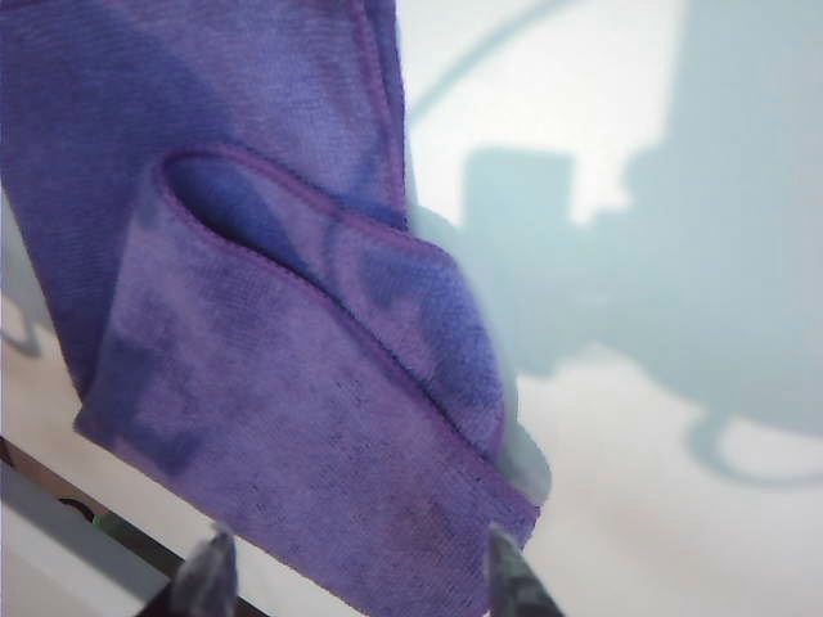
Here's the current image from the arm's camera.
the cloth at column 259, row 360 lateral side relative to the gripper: Left
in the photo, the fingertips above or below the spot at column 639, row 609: Above
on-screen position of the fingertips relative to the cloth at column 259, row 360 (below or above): Below
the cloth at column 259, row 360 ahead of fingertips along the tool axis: 4 inches
